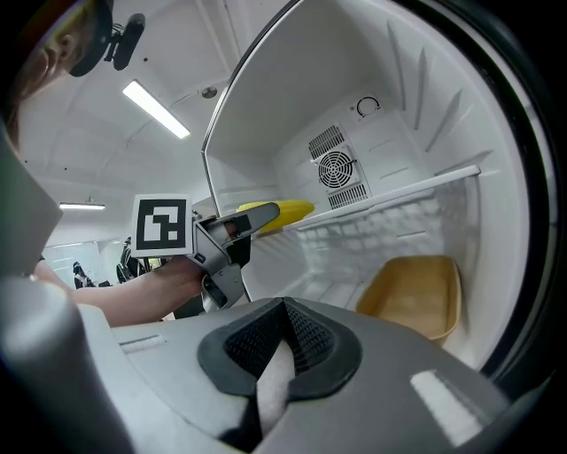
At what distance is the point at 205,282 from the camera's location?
14.7cm

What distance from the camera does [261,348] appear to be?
71mm

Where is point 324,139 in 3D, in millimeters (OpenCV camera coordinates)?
(100, -215, 276)

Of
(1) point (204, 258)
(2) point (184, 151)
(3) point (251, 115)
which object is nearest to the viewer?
(1) point (204, 258)

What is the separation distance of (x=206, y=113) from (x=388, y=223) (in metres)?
3.228

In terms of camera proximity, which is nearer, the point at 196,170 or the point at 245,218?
the point at 245,218

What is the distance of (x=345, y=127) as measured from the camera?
0.766ft

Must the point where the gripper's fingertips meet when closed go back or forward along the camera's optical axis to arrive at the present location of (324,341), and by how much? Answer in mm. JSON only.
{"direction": "back", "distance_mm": 48}

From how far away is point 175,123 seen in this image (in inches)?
52.67

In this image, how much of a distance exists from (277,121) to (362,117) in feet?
0.599

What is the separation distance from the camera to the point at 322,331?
2.45 inches

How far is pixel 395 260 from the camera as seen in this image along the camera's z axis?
0.202 meters

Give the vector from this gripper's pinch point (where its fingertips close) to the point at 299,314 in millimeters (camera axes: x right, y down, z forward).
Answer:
(19, 4, -25)

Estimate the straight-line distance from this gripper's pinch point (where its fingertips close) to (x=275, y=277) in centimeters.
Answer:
24.8

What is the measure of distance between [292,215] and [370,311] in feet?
0.651

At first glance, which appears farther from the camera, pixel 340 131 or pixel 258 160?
pixel 258 160

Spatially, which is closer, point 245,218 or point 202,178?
point 245,218

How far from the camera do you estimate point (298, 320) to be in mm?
82

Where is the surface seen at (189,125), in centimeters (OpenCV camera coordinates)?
(-181.4, -202.2, 187.6)

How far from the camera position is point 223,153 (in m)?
0.299

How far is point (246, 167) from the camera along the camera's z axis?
34.1 cm

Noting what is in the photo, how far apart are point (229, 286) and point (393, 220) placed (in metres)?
0.312

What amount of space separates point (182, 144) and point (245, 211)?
3.255m

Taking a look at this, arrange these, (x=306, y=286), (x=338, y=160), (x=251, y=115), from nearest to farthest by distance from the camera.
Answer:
(x=251, y=115)
(x=338, y=160)
(x=306, y=286)

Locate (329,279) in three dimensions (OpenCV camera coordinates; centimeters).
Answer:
(12.4, 13.4, 33.4)

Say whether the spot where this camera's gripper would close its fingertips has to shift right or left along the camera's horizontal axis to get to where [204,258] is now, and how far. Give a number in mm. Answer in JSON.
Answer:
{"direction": "left", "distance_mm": 77}

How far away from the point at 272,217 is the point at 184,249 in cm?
12.1
